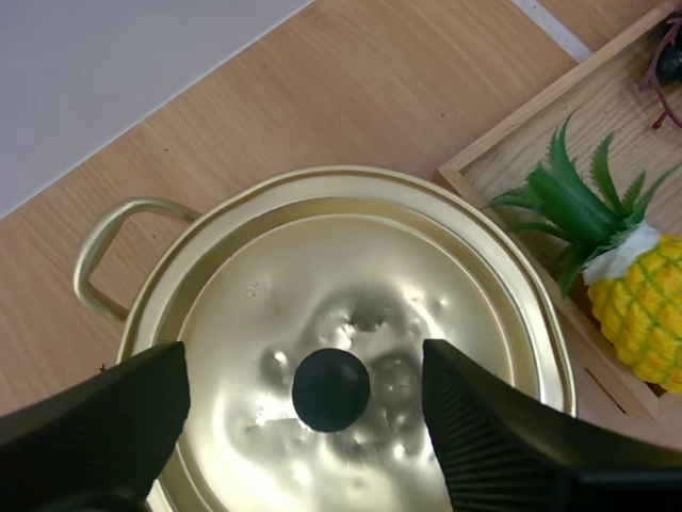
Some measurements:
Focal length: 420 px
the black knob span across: 2.6 cm
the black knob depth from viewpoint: 12.9 cm
